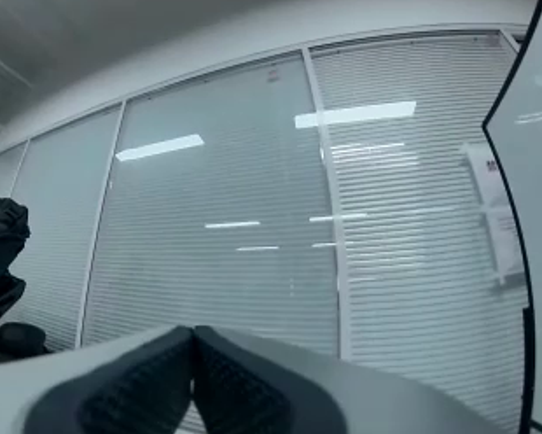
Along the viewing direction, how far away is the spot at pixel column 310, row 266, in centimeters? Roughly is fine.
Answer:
94 centimeters
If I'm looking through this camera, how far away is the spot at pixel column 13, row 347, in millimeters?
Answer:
789 millimeters
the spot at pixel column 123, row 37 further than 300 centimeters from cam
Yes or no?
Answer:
No
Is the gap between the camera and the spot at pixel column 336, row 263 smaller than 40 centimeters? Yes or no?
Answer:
No
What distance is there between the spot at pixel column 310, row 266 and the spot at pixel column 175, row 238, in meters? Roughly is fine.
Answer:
0.55 meters
